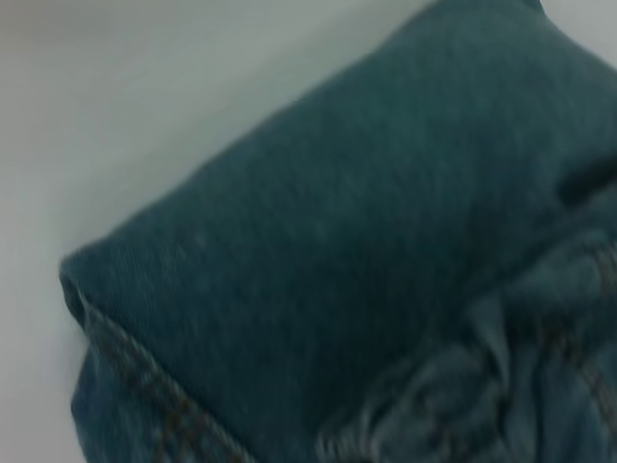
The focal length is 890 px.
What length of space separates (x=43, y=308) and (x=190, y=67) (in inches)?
3.61

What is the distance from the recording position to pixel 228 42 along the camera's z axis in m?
0.298

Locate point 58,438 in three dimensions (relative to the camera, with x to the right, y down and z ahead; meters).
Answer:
(-0.066, 0.055, 0.239)

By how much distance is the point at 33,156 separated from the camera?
0.840ft

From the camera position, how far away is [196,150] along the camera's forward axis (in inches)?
10.92

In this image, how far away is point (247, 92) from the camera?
0.293m

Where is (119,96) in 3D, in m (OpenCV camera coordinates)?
(-0.058, -0.041, 0.272)

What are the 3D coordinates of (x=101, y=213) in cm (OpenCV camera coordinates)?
(-6.0, -0.5, 25.9)

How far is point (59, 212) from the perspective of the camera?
255 mm

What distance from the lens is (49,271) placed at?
9.80 inches

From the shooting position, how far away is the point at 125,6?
288 millimetres

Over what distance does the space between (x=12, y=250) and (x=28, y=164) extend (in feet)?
0.084

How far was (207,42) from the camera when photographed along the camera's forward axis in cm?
29.5

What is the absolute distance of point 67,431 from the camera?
9.49 inches
